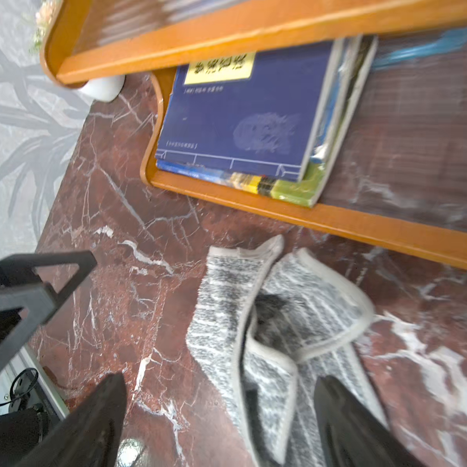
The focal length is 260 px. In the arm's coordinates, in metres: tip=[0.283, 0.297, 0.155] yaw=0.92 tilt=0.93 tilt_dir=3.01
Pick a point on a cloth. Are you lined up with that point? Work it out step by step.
Cloth: at (273, 323)
Spot straight below the gripper: (317, 354)
Offset right in the image ≈ -0.032 m
Offset up in the image ≈ 0.021 m
Image right, in the arm's axes = (cos(yaw), sin(yaw)) = (cos(0.92), sin(0.92)) = (0.606, 0.796)
Image up, in the arm's axes = (-sin(yaw), cos(yaw)) = (-0.796, 0.606)
Move = offset right · image right + offset up · image up = -0.032 · (0.606, 0.796) + 0.021 · (-0.796, 0.606) = (-0.036, -0.013) m
New position = tip + move = (0.283, 0.297) + (-0.036, -0.013) = (0.247, 0.284) m
Length of the move = √((-0.036)² + (-0.013)²) = 0.038 m
Lined up (within 0.02 m)? 0.038 ≥ 0.02, so no
